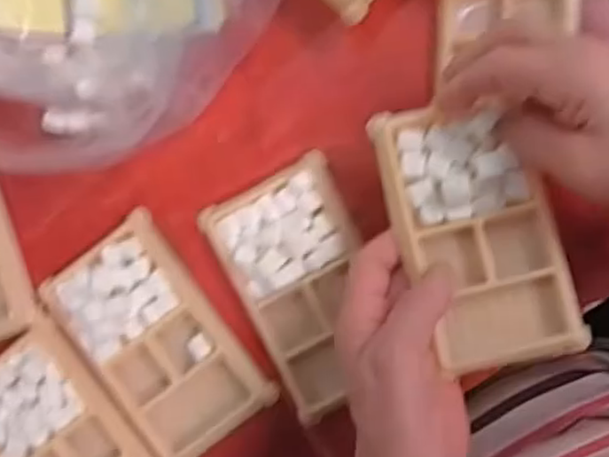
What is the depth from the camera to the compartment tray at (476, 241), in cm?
34.8
